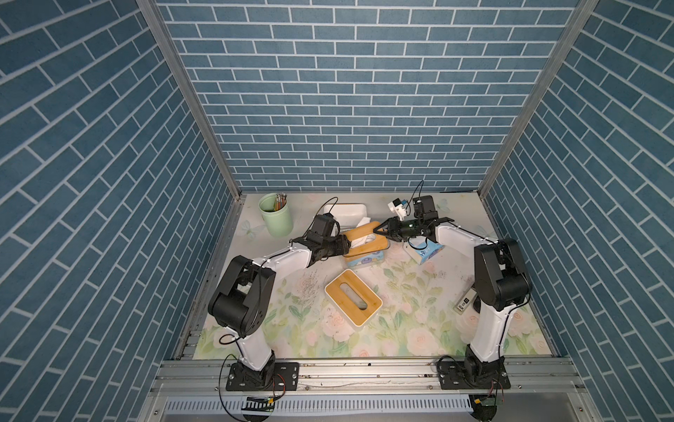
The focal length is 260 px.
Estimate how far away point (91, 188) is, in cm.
56.1
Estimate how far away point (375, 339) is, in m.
0.824
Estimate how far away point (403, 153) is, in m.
1.101
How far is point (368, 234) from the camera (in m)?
0.948
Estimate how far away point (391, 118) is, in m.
0.979
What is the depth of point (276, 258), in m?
0.570
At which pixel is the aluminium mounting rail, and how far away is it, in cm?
(172, 378), 76.0 cm
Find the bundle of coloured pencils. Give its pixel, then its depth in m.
(280, 199), 0.958 m
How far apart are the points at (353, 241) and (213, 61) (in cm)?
74.8
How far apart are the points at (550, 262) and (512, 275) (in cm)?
45.3
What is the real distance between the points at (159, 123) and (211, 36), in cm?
30.5
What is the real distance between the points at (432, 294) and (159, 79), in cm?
111.5
